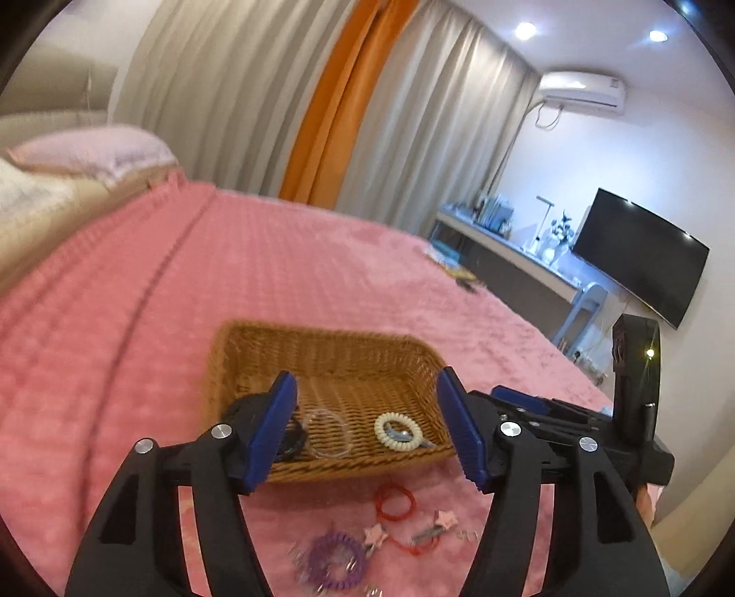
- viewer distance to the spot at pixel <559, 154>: 1656 mm
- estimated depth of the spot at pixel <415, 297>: 711 mm
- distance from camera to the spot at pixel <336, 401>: 319 mm
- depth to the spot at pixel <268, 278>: 539 mm
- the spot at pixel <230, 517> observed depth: 46 mm
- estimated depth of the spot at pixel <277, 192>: 1712 mm
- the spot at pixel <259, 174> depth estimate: 1602 mm
